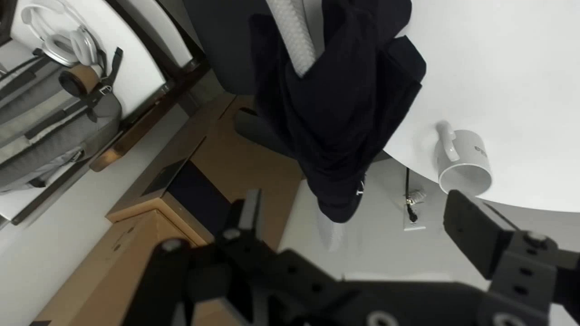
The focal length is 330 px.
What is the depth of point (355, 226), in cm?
126.7
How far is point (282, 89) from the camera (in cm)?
30.4
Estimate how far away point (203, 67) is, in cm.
115.3
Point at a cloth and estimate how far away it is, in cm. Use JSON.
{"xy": [340, 104], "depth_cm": 26.8}
